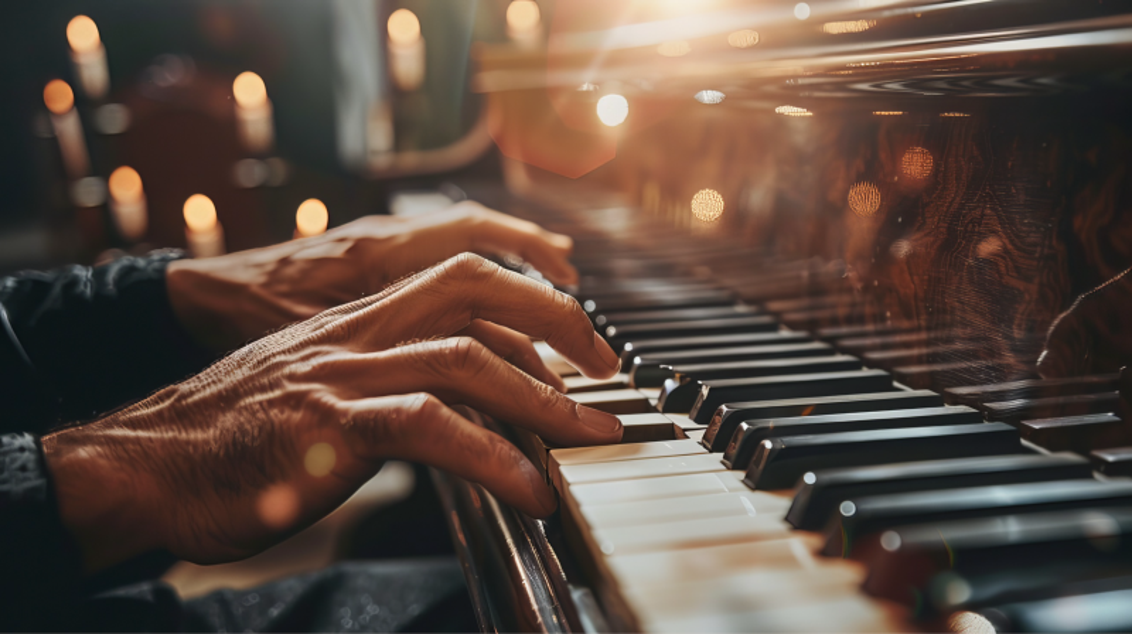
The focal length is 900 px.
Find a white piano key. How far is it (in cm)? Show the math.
Position in the image: (711, 561)
Endpoints: (611, 569), (812, 555)
Span in pixels = sqrt((812 - 611)^2 + (569 - 555)^2) = 201 px
Physical span: about 5.3 cm
Depth = focal length * physical span / span in pixels = 900 * 5.3 / 201 = 23.7 cm
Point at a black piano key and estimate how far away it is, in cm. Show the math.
Position in the image: (923, 479)
Endpoints: (795, 498), (1084, 459)
Span in pixels = sqrt((1084 - 795)^2 + (498 - 459)^2) = 292 px
Physical span: about 8.3 cm
Depth = focal length * physical span / span in pixels = 900 * 8.3 / 292 = 25.6 cm
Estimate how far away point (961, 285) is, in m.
0.32
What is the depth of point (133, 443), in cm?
32.5
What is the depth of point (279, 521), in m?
0.31
